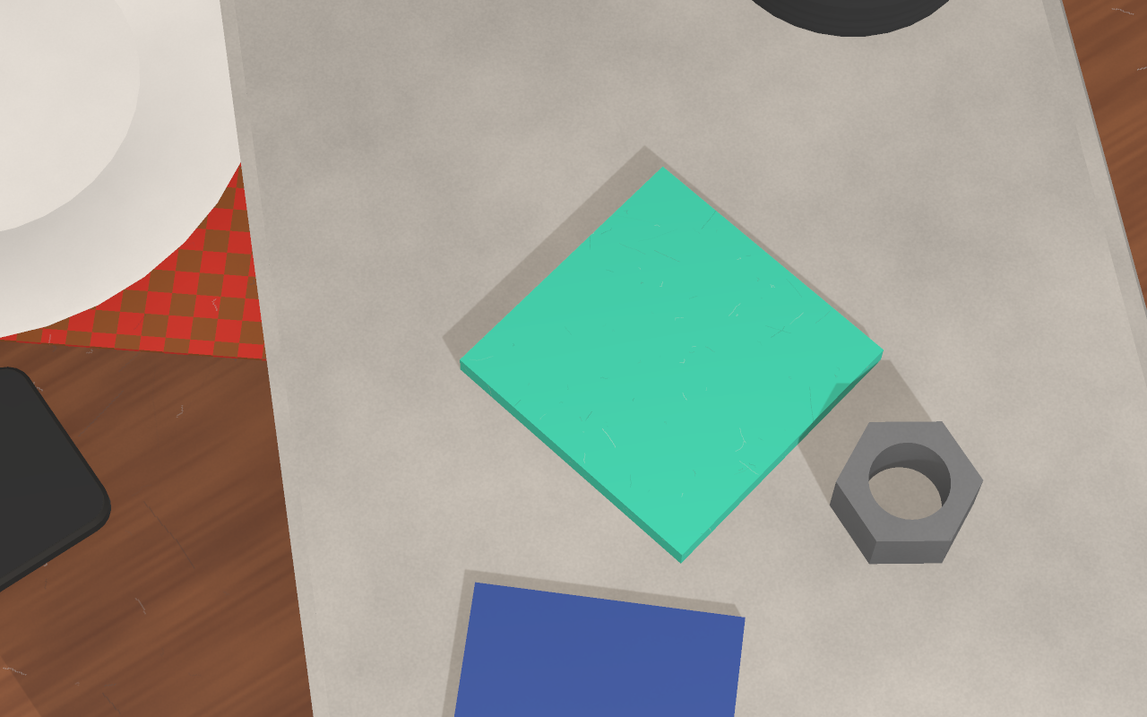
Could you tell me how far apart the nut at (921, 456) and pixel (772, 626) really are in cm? Somewhere around 5.8 cm.
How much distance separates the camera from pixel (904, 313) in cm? Looks like 72.3 cm.
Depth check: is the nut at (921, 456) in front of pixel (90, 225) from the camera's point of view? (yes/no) yes
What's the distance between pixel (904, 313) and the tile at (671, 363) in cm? 6.5 cm
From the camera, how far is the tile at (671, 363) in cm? Estimated at 70.9 cm.
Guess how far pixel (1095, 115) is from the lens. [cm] Depth: 104.8 cm.
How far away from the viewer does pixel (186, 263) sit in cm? I'd estimate 101.7 cm.
